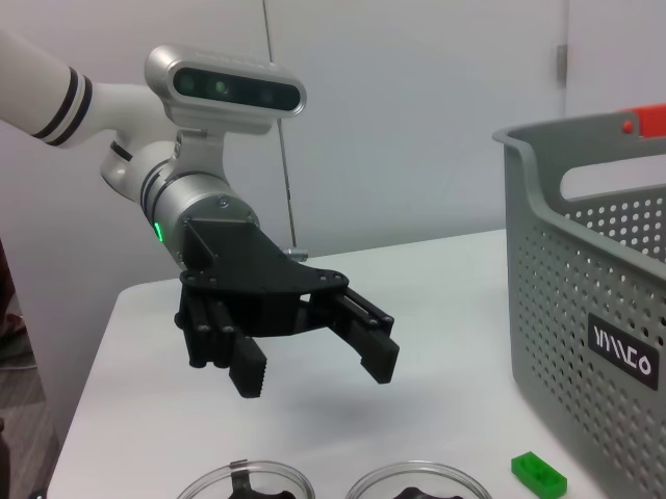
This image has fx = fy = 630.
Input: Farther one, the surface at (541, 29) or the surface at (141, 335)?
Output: the surface at (541, 29)
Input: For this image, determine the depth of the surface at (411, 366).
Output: ~20.2 inches
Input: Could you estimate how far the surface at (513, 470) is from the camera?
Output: ~15.0 inches
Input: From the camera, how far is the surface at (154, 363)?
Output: ~22.3 inches
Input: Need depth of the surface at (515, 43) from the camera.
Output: ~30.6 inches
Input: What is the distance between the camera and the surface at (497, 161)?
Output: ~32.8 inches
